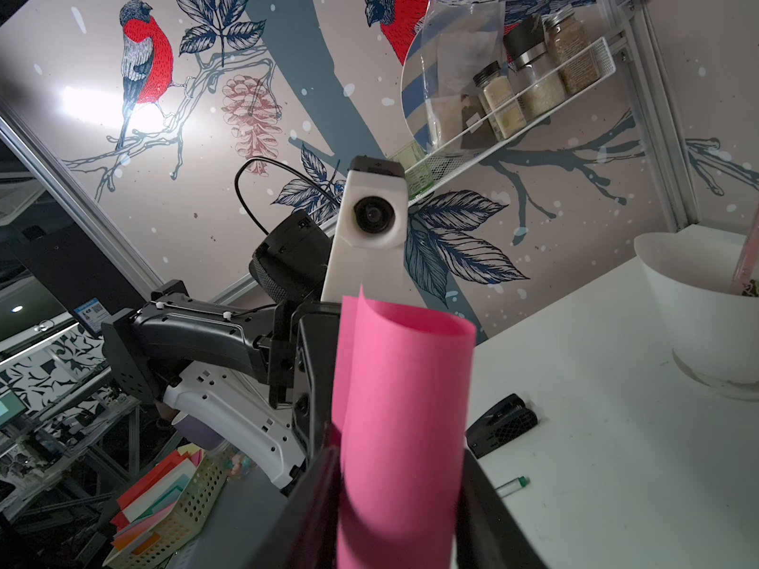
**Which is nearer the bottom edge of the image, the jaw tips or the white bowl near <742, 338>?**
The jaw tips

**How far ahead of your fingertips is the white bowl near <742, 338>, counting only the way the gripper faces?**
Approx. 19 centimeters

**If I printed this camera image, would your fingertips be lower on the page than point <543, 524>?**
No

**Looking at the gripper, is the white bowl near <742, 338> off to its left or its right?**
Right

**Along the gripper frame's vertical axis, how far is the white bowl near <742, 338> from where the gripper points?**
10 centimeters down

